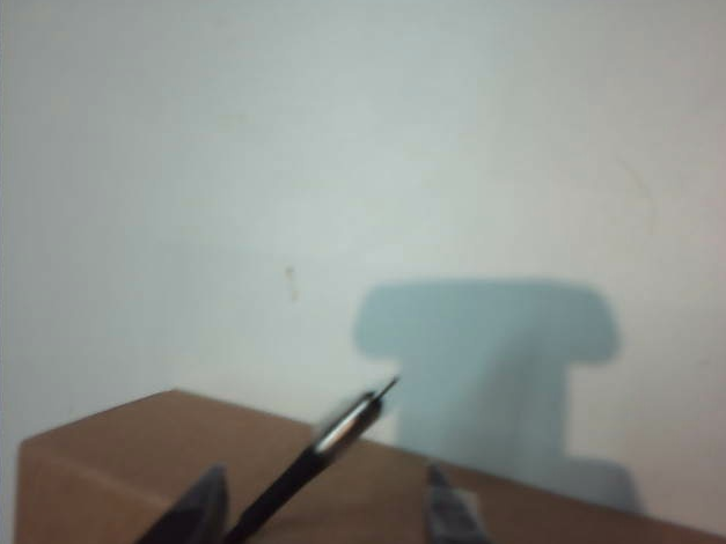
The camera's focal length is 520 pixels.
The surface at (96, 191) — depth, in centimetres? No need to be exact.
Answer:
25cm.
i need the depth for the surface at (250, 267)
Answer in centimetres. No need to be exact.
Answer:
21cm.
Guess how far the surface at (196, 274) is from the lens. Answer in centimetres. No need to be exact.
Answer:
22cm.
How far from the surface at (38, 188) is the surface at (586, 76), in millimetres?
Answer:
255mm.
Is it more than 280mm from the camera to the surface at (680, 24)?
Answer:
No.
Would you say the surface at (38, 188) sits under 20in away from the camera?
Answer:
Yes.
